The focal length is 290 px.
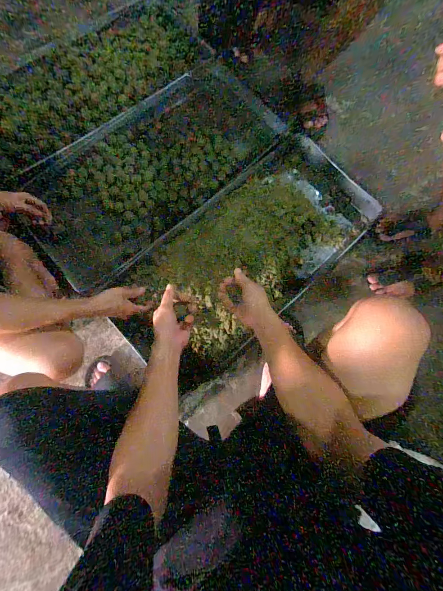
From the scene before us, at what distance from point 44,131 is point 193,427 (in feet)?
3.141

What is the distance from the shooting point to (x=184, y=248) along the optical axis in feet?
2.691

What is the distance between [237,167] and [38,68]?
0.688 m

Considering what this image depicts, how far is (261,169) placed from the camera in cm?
89.6

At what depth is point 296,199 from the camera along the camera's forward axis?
2.980 feet

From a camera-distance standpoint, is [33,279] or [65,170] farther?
[65,170]

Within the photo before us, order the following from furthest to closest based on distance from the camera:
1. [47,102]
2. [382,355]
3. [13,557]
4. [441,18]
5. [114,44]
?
[114,44] → [47,102] → [441,18] → [13,557] → [382,355]

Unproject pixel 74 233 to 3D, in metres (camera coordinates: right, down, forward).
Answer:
(-0.416, -0.174, 0.784)

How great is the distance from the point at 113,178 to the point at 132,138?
145 millimetres

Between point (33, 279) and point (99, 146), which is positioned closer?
point (33, 279)

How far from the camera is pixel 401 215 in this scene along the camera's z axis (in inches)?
36.54

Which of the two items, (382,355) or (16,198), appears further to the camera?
(16,198)

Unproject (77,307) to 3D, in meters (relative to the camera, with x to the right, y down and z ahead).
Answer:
(-0.394, 0.034, 0.755)

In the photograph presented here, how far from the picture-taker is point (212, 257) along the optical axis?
81.1cm

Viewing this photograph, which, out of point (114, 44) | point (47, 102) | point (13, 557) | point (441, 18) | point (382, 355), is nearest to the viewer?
point (382, 355)

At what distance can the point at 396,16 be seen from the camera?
78.5 centimetres

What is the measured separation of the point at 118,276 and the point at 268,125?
2.140 ft

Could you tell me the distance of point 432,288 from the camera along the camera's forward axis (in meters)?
0.817

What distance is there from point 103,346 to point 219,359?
0.326 meters

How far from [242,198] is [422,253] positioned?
0.533 meters

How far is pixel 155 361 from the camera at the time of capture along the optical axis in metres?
0.483

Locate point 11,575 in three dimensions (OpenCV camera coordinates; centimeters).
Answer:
(-48.6, 64.6, 61.5)

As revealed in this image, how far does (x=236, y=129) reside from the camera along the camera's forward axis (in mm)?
908
